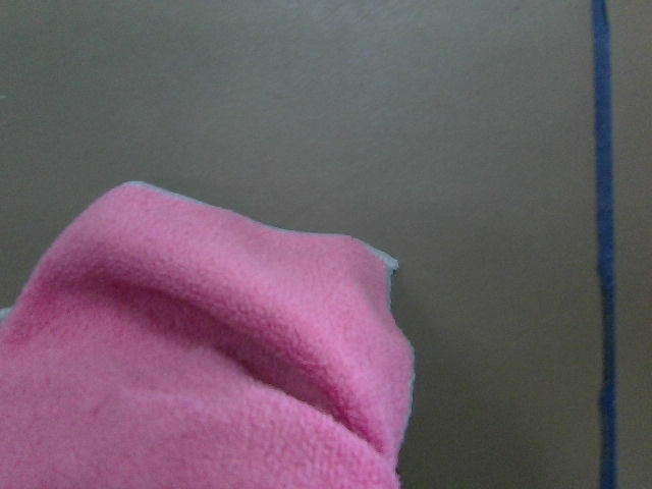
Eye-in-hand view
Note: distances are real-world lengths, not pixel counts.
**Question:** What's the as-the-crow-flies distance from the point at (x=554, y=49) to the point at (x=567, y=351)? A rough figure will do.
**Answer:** Straight line: 15 cm.

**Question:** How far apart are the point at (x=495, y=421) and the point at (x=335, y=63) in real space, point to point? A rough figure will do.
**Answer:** 19 cm

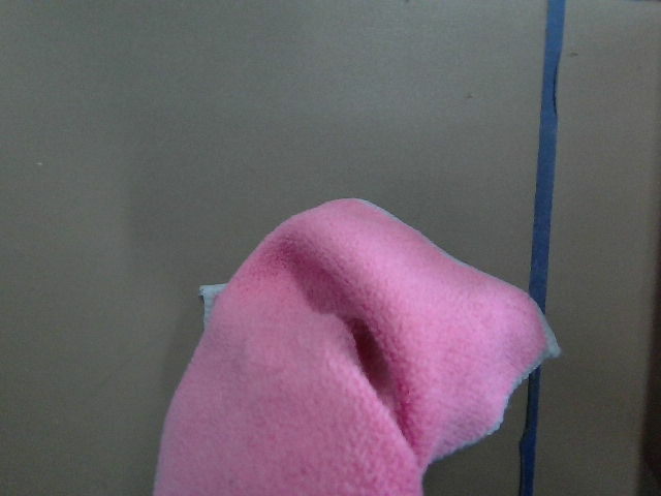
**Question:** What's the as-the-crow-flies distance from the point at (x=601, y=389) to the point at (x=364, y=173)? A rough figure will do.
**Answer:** Straight line: 18 cm.

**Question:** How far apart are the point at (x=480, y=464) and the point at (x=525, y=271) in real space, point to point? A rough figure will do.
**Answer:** 11 cm

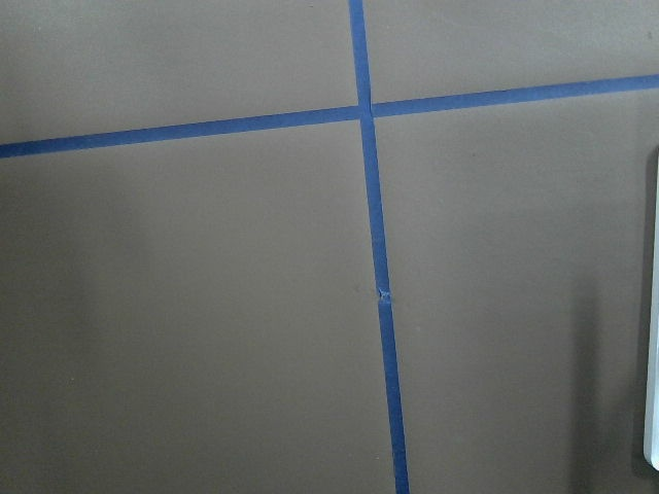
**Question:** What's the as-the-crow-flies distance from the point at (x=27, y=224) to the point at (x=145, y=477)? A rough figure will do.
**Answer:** Straight line: 21 cm.

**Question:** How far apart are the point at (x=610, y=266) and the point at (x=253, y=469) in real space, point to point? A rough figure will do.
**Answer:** 30 cm

